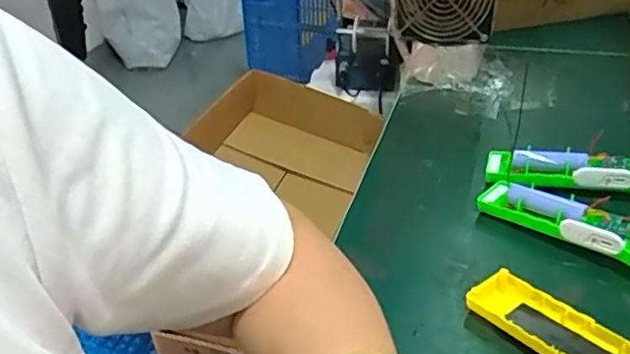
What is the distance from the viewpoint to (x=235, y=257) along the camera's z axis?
28.6 cm

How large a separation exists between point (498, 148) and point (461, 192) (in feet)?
0.219

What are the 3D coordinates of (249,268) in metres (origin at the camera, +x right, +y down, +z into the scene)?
(-0.031, 0.044, 0.292)

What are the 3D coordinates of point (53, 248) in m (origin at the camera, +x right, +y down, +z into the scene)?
(-0.093, 0.026, 0.219)

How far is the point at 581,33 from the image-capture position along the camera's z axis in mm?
888

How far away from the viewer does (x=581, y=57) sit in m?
0.827

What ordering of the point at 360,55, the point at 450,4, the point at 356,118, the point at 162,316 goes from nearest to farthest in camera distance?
1. the point at 162,316
2. the point at 450,4
3. the point at 356,118
4. the point at 360,55

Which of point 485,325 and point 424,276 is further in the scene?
point 424,276

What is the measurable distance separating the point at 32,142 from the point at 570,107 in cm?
62.8

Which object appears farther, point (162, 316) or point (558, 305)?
point (558, 305)

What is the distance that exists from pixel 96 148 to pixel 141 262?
0.051 m

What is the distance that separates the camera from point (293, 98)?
0.905m

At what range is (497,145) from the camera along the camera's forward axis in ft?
1.964

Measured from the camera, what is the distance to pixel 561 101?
712 mm

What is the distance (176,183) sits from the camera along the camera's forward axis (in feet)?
0.872

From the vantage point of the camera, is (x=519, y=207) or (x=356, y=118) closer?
(x=519, y=207)

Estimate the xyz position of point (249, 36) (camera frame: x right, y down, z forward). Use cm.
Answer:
(-22.0, -47.3, 211.2)

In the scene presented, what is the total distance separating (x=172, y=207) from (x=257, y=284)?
6.6 cm

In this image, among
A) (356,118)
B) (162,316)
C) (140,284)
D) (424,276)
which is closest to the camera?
(140,284)

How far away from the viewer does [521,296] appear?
0.436 metres

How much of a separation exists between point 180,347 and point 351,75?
678 mm

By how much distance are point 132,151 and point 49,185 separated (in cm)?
3.9

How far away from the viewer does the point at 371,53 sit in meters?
1.126
